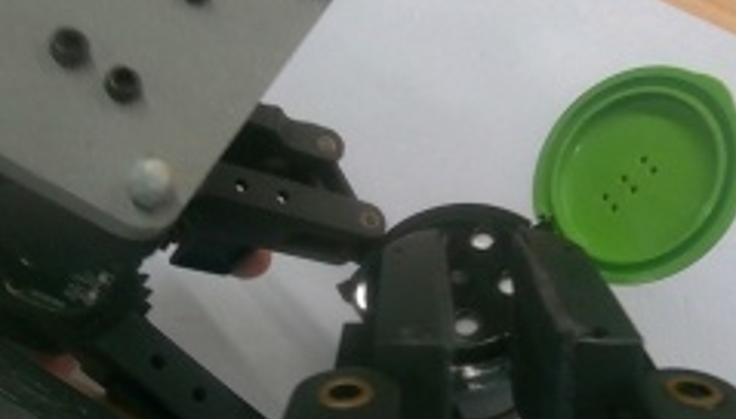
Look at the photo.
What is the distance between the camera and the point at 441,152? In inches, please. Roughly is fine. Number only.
11
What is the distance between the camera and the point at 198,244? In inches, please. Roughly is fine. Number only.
7
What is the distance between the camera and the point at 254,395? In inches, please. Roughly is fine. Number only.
9
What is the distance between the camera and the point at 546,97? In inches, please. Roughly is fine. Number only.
11
